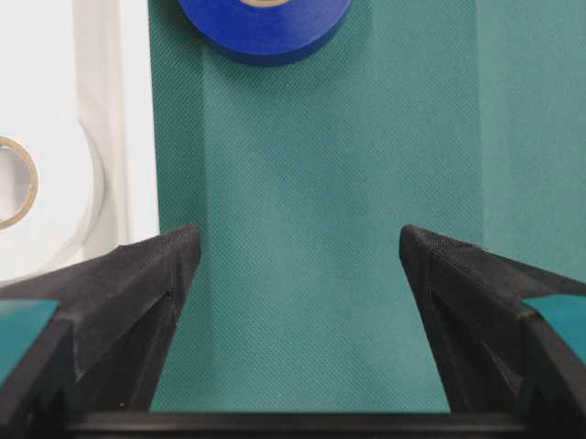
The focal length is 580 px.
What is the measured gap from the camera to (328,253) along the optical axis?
0.797 ft

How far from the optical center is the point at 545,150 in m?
0.244

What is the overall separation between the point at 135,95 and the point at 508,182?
0.505ft

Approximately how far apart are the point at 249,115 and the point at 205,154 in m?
0.024

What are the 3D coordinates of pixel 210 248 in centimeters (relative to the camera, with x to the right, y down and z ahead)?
(-3.1, 1.3, 24.3)

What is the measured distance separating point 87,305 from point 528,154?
20.2 centimetres

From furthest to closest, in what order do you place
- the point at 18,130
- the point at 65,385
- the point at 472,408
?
the point at 18,130
the point at 472,408
the point at 65,385

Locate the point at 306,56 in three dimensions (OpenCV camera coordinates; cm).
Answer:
(0.9, -6.6, 24.0)

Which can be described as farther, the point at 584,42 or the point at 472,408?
the point at 584,42

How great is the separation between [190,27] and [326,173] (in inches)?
3.30

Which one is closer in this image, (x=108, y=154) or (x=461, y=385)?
(x=461, y=385)

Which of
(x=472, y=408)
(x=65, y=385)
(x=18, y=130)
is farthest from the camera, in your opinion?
(x=18, y=130)

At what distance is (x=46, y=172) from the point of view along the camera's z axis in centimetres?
22.3

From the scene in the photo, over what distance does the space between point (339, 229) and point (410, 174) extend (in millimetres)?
38

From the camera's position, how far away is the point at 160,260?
13.4 cm

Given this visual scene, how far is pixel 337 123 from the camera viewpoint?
24.4 cm

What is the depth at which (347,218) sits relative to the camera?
9.58 inches

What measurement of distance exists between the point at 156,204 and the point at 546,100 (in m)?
0.166

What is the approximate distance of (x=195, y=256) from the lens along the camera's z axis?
0.165m

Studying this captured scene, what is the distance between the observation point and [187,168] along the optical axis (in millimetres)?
244

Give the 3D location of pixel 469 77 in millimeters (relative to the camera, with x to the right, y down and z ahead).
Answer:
(78, -58, 244)

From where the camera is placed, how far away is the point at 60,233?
22.6 centimetres
